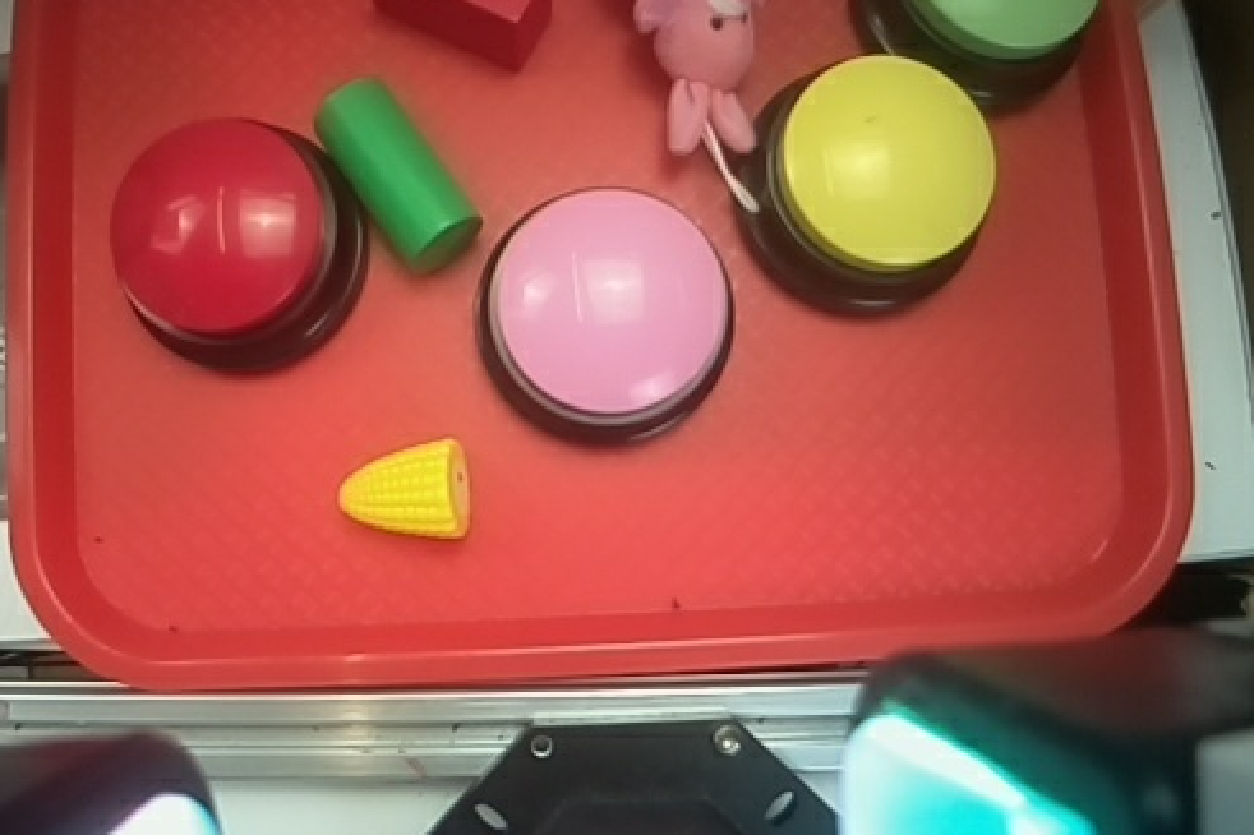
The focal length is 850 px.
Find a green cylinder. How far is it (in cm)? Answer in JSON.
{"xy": [394, 172], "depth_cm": 27.1}
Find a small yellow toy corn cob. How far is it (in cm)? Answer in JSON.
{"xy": [412, 488], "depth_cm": 27.1}
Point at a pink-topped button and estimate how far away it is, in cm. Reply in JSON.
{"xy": [611, 310], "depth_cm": 26.9}
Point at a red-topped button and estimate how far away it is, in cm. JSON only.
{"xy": [233, 241], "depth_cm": 26.3}
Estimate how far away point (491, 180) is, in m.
0.302
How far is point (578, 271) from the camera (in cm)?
27.0
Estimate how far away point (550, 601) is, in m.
0.295
